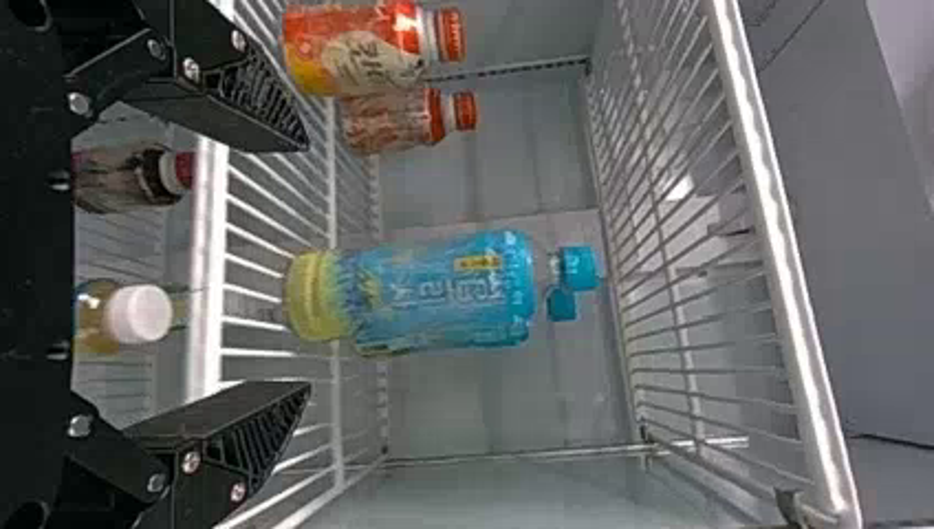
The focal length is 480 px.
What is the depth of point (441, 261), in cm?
30.6
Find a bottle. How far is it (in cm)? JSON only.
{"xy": [362, 49], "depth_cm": 33.5}
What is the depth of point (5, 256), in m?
0.074
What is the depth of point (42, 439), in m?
0.079
